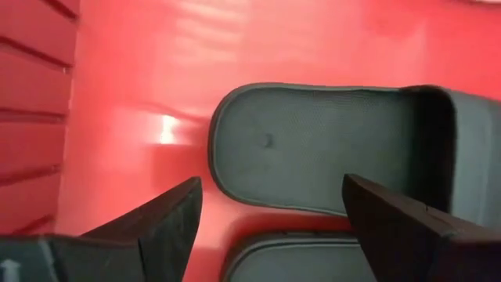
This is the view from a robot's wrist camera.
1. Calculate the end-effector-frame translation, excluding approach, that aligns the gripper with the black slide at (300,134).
2.1 cm to the right, 0.4 cm up
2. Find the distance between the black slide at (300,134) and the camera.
16.5 cm
